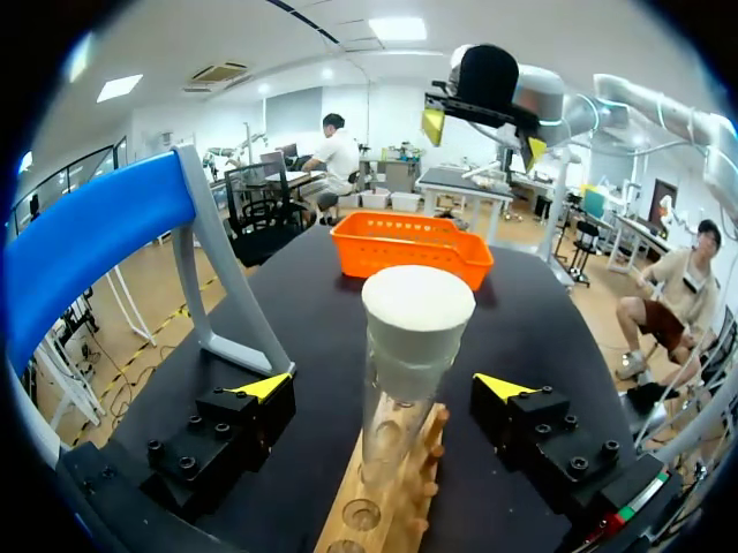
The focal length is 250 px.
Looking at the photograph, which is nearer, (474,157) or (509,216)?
(509,216)

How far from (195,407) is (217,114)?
5854mm

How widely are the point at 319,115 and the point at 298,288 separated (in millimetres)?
5672

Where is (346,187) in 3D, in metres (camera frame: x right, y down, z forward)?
(-0.343, -1.022, 2.322)

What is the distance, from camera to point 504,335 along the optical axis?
0.338 m

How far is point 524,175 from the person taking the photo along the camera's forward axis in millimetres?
3967

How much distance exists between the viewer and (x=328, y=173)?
7.194 feet

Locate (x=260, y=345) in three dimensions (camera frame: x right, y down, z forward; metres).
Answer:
(-0.129, 0.062, 0.236)

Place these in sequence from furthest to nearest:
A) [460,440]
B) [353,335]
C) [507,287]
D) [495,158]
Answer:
[495,158], [507,287], [353,335], [460,440]

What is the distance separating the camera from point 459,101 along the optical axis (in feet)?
0.688

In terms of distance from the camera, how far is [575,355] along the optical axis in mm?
291

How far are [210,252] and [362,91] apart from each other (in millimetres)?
5558

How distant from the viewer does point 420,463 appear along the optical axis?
0.582 feet

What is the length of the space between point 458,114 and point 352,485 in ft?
1.322

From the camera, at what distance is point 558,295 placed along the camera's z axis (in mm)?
433

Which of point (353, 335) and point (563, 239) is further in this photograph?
point (563, 239)

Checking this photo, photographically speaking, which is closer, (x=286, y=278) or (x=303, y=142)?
(x=286, y=278)

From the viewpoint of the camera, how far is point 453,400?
0.825ft

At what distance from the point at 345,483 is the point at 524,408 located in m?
0.185

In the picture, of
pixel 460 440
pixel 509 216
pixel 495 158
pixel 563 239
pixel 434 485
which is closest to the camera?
pixel 434 485

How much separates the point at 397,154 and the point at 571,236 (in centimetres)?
334.4

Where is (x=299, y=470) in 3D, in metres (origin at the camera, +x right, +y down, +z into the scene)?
(-0.077, 0.175, 0.176)

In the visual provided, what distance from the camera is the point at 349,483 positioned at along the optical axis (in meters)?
0.163
